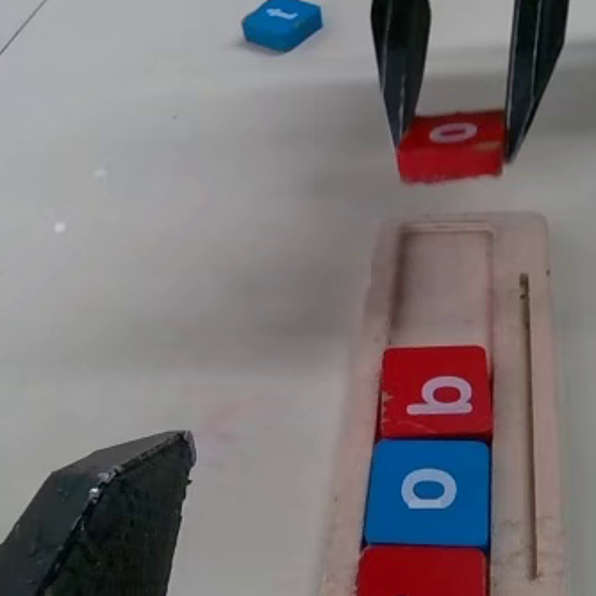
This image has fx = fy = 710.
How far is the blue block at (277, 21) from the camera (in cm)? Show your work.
Actual span ≈ 3.2 cm
Endpoints: (251, 13), (312, 33)
Apparent span = √((312 − 251)² + (33 − 13)²) = 64 px
Distance from the camera = focal length × actual span ÷ apparent span = 710 × 3.2 ÷ 64 = 35.5 cm
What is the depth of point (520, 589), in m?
0.17
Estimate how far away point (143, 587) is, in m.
0.08
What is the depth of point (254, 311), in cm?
23.4
